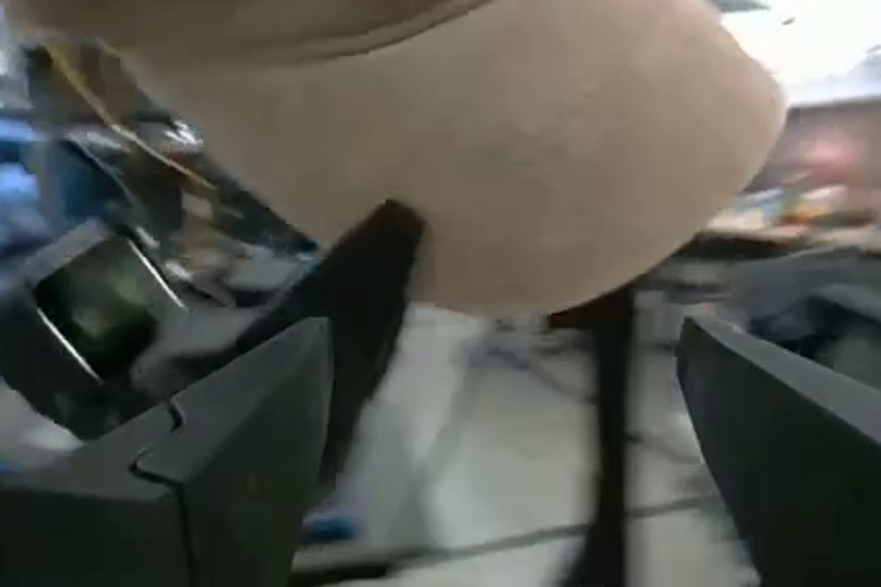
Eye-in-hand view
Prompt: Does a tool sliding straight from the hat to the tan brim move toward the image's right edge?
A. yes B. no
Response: A

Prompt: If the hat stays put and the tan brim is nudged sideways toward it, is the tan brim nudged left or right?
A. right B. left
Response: B

